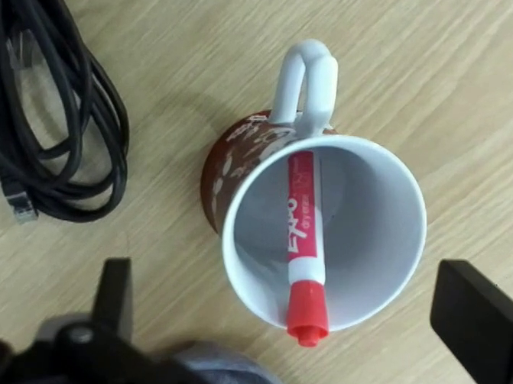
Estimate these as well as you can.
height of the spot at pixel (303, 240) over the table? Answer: 8.5 centimeters
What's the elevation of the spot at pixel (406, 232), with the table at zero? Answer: 7.8 centimeters
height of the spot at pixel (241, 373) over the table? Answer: 3.2 centimeters
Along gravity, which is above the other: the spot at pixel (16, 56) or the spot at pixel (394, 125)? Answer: the spot at pixel (16, 56)
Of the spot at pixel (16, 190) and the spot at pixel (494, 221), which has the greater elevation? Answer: the spot at pixel (16, 190)
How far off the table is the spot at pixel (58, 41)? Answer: 5.2 centimeters
